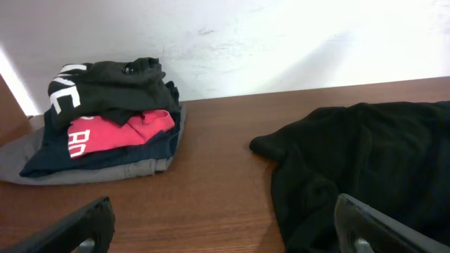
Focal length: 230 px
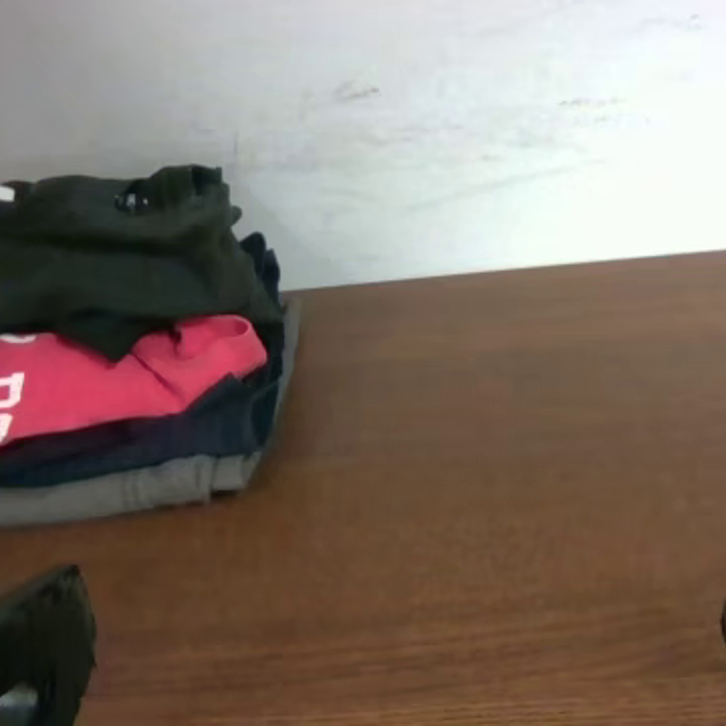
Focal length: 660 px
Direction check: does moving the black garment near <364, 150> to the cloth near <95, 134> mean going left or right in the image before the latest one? Left.
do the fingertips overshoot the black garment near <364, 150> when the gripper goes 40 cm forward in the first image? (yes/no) Yes.
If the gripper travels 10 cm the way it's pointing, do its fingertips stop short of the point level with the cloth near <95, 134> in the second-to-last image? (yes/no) Yes.
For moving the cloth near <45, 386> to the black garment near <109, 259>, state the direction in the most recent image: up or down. Up.
